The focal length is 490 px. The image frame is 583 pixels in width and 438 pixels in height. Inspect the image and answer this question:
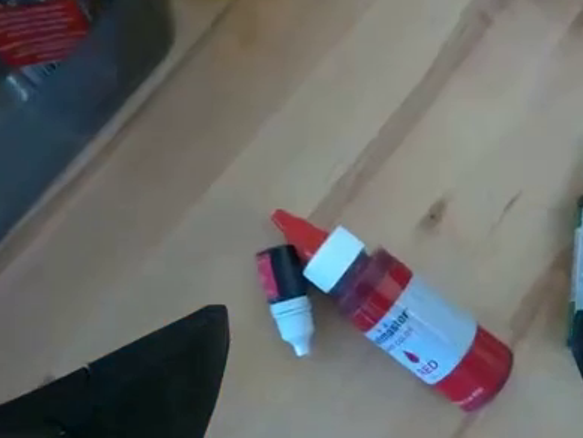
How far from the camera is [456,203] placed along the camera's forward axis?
23.5cm

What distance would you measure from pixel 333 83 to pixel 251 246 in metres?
0.09

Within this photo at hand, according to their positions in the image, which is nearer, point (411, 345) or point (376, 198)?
point (411, 345)

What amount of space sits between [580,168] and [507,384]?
0.12 meters

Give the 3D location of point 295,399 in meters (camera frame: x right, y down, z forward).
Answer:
(0.002, 0.082, 0.218)

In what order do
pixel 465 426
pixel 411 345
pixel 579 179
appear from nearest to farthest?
pixel 411 345 → pixel 465 426 → pixel 579 179

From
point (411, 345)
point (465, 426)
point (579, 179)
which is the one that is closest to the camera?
point (411, 345)

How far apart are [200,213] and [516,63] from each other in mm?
181

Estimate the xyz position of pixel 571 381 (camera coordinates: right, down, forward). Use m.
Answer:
(0.139, 0.081, 0.220)

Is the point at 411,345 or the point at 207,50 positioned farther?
the point at 207,50

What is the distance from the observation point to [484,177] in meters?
0.24

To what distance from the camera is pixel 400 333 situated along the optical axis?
19.3 centimetres

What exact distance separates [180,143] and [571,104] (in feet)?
0.67

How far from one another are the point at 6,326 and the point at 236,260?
0.328 feet

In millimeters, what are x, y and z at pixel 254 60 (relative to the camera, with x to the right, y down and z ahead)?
(-17, -77, 246)

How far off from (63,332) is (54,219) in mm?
50

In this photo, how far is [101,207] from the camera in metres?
0.23

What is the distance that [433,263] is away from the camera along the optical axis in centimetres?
22.9

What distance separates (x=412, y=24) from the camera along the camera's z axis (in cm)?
25.1

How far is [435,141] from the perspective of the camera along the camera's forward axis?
0.24m

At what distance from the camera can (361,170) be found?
237mm

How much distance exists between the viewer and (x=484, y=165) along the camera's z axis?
0.782ft

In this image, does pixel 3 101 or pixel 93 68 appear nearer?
pixel 93 68
